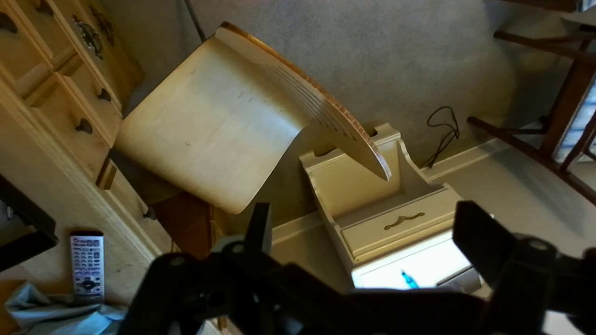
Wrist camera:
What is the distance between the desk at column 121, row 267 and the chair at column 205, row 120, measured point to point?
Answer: Close to 417 mm.
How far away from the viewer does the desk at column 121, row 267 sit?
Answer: The depth is 675 mm.
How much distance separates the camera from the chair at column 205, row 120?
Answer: Around 917 mm.
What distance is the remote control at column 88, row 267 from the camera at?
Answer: It's roughly 626 mm from the lens.
